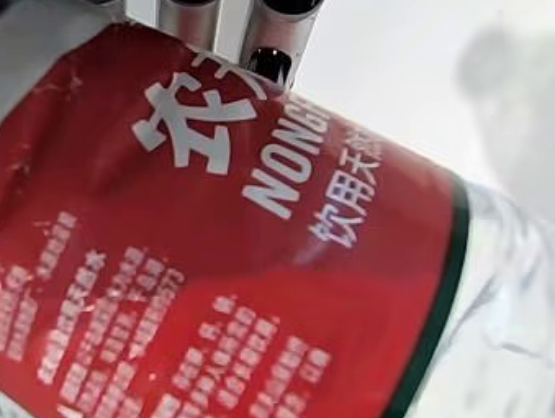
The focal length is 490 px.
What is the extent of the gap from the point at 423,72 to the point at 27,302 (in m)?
0.258

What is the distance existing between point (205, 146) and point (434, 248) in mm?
36

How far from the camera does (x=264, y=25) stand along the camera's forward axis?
0.405 feet

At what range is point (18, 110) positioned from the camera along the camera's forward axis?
0.066 meters

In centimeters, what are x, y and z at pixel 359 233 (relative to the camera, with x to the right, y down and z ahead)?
(1.1, 0.3, 7.5)

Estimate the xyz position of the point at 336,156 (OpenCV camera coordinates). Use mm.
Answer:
(9, -8, 79)

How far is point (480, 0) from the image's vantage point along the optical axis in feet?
0.812

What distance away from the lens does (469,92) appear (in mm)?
252

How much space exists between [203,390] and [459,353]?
34 mm

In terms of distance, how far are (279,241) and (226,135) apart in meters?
0.018

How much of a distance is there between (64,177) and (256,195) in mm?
28

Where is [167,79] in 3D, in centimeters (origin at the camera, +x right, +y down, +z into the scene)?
(-1.7, -2.1, 7.6)

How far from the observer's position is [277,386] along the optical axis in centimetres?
6.8

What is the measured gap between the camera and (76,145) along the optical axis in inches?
2.65

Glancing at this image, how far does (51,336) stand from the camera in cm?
6.6

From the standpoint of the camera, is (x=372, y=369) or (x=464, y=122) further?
(x=464, y=122)

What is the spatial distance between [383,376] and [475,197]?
32 millimetres

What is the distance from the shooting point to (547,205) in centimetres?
22.0

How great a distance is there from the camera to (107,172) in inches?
2.65

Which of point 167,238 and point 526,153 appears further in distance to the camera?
point 526,153

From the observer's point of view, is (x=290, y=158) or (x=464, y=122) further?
(x=464, y=122)
